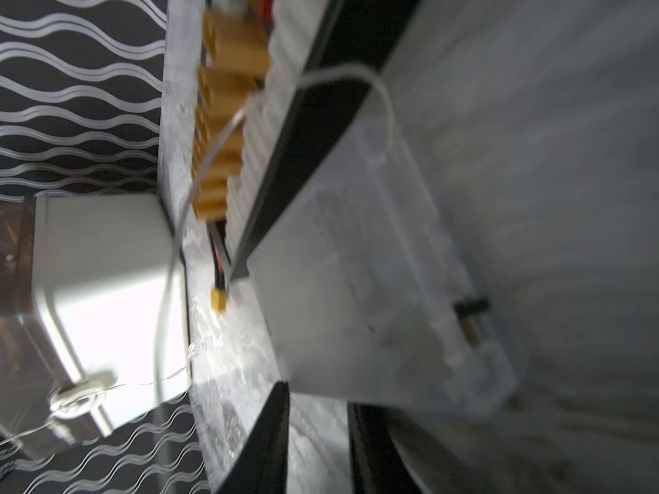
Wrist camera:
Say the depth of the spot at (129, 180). Estimated at 19.1 inches.
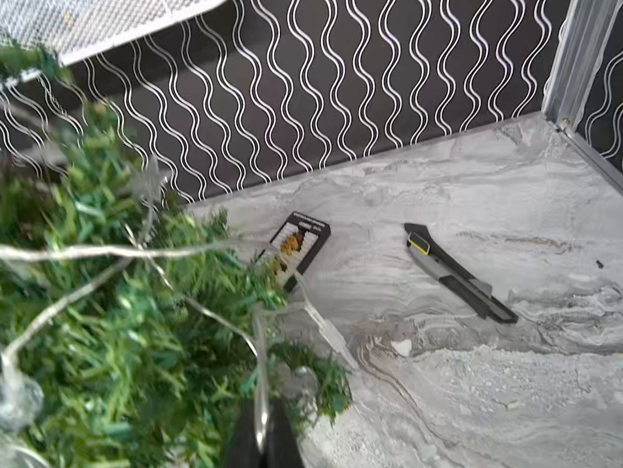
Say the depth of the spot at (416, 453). Estimated at 13.1 inches.
